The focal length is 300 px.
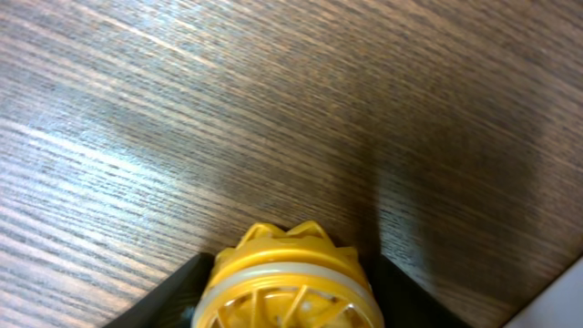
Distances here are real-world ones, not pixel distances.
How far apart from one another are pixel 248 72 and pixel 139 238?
0.063 meters

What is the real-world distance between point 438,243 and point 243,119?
0.073 meters

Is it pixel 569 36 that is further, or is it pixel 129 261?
pixel 129 261

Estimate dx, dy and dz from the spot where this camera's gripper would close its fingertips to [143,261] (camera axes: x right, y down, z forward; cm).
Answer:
(-4.8, -0.2, 0.2)

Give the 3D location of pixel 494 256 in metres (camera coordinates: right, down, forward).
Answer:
(0.067, 0.031, 0.098)

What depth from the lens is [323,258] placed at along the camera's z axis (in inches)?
2.88

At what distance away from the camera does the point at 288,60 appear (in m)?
0.076

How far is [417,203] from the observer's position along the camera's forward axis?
90mm

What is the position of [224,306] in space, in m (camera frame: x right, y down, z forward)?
(-0.016, 0.033, 0.069)

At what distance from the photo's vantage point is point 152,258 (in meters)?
0.097

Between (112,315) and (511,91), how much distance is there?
147mm

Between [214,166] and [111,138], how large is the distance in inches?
1.16

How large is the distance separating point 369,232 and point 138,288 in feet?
0.265

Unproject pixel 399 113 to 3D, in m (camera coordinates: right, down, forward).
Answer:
(0.029, -0.014, 0.081)

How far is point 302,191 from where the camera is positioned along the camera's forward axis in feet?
0.291

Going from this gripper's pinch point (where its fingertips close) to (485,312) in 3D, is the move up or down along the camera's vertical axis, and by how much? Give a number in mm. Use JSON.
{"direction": "down", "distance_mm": 20}

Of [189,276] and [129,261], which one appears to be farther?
[129,261]

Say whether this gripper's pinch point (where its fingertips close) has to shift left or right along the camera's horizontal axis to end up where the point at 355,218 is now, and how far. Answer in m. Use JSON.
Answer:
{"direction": "right", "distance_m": 0.021}

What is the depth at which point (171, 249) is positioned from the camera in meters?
0.096

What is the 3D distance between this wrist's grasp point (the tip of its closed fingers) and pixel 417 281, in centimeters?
4.5

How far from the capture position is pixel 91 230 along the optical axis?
0.305 feet

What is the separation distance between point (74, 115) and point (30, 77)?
0.013 metres

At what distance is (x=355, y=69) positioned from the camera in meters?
0.077

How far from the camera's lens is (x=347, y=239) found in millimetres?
95
